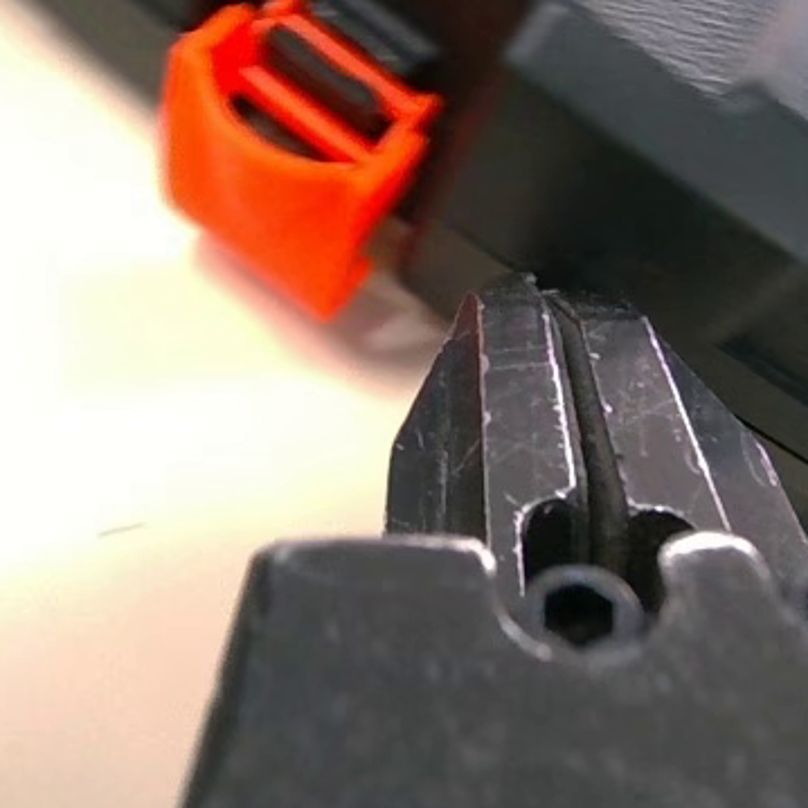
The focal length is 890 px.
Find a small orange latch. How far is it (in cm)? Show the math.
Position in the image: (293, 140)
Opposite edges: (171, 50), (386, 214)
Size in pixels = √((386 - 171)² + (214 - 50)²) = 270 px
True size ≈ 3.0 cm
Distance from the camera = focal length · true size / size in pixels = 890 · 3.0 / 270 = 9.9 cm
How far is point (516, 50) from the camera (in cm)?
8.2
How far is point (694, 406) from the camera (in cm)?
7.3
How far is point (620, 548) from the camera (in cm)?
6.2
